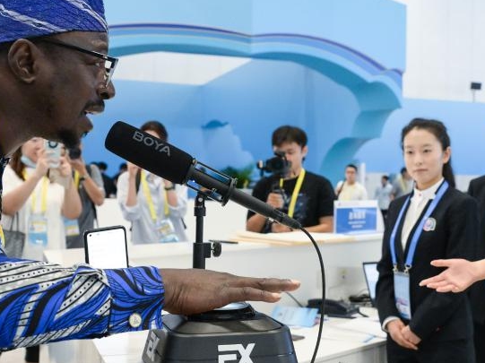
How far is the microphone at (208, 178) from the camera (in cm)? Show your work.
Edge pixels: (107, 133), (300, 226)
Real size across the view ≈ 35.7 cm
Size in the image = √((300 − 107)² + (226 − 133)²) = 214 px
Focal length ≈ 650 px
Distance from the camera = focal length × real size / size in the image = 650 × 35.7 / 214 = 108.4 cm
